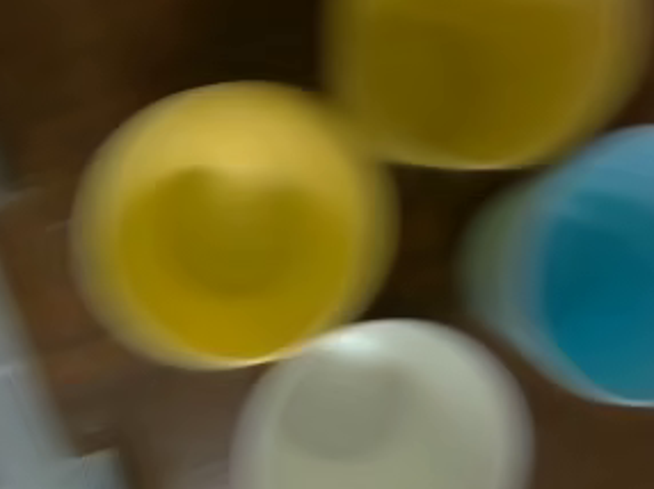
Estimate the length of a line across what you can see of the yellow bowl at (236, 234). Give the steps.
Actual span: about 7.6 cm
Opposite edges: (226, 85), (241, 364)
Span in pixels = sqrt((241 - 226)^2 + (364 - 85)^2) = 279 px
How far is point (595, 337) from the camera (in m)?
0.230
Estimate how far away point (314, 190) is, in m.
0.226
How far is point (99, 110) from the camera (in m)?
0.276
